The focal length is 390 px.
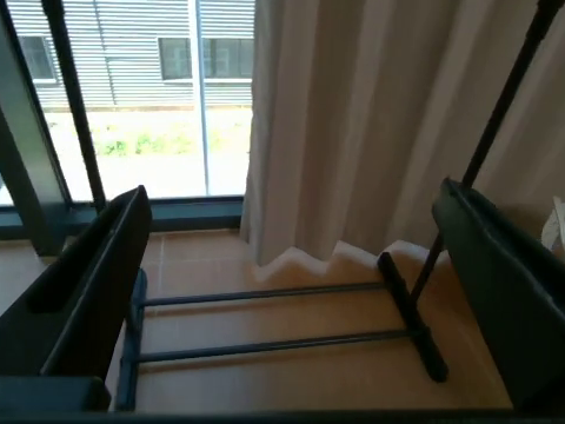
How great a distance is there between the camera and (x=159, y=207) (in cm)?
129.5

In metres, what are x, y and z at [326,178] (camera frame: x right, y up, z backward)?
(0.116, 0.090, -1.029)

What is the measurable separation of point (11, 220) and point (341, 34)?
3.764 feet

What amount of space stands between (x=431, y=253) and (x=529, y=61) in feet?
1.583

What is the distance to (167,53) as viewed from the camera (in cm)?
101.3

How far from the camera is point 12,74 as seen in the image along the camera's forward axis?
37.05 inches

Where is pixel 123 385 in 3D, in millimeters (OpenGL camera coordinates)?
(-379, -412, -886)

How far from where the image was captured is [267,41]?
30.98 inches

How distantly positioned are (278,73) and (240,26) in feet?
0.960

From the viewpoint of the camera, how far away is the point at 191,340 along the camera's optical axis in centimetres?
100.7

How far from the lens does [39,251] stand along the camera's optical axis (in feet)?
3.766

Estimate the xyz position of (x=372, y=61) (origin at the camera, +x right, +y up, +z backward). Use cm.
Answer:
(20.1, 33.8, -86.9)

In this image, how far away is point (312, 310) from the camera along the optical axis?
111.3 centimetres

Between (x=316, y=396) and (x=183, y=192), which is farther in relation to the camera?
(x=183, y=192)

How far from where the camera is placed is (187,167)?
1233 millimetres

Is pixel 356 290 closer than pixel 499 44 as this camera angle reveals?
No

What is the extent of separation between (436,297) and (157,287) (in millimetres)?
854

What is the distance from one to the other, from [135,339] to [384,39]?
0.948 m

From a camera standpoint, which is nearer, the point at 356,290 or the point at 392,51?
the point at 392,51

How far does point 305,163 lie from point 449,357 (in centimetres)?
65.0

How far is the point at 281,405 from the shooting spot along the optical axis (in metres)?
0.882
